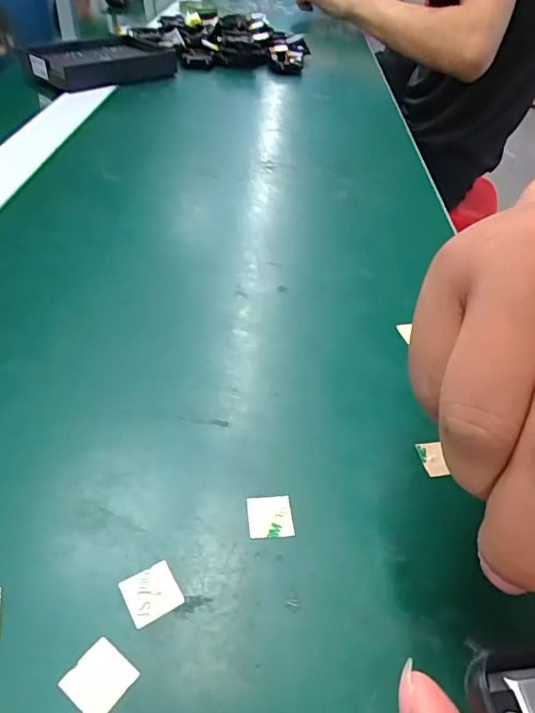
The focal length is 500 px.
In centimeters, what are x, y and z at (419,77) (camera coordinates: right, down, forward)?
(29.0, -53.3, 95.1)

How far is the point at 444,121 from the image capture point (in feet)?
2.95

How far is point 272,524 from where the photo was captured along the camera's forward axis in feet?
0.57

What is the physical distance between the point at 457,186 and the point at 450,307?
1.04 meters

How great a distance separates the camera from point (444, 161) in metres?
0.95

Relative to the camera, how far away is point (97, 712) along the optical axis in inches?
5.14

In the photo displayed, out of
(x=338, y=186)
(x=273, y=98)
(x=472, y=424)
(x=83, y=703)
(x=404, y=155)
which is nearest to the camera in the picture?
(x=472, y=424)

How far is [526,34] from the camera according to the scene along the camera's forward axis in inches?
30.78

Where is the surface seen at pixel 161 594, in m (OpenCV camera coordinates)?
(-0.033, 0.073, 0.154)

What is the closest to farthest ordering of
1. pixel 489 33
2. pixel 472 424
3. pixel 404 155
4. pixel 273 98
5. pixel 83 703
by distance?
pixel 472 424 → pixel 83 703 → pixel 404 155 → pixel 273 98 → pixel 489 33

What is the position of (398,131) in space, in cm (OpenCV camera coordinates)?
(13.2, -22.7, 50.2)

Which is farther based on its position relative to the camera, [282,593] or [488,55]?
[488,55]

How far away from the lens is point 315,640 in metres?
0.15

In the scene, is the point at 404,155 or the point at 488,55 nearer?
the point at 404,155

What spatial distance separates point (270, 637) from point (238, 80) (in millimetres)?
590

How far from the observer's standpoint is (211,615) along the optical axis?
0.15 metres

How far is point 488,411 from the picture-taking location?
0.11 m

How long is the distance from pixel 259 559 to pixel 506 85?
93.8cm

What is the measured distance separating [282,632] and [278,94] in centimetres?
55.2

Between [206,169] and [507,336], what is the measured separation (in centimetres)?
33.0

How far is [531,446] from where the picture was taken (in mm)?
104

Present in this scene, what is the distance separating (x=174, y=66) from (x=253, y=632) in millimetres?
588

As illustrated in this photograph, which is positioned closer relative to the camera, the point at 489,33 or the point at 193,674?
the point at 193,674
